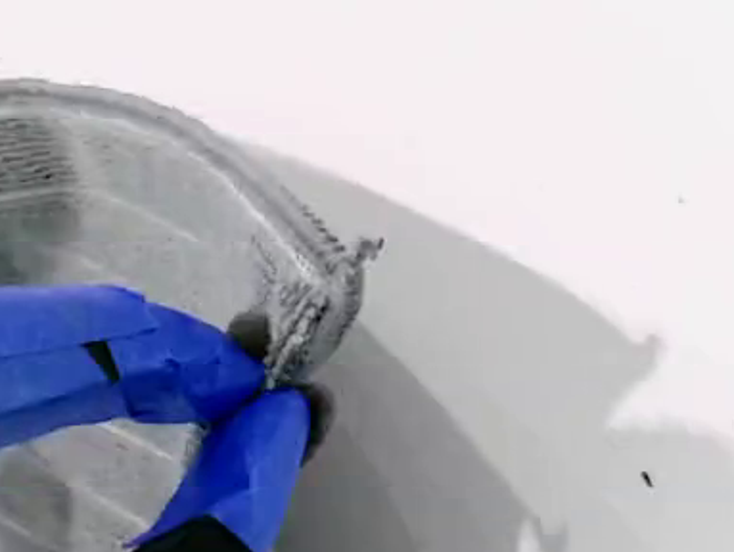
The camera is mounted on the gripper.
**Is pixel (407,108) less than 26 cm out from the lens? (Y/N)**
Y

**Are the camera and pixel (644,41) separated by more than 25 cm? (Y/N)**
N

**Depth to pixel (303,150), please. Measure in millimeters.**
201 mm

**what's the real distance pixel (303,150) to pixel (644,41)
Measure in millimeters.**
77 mm

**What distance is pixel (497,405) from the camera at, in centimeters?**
18.2 cm

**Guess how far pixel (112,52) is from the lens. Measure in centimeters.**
22.4 cm

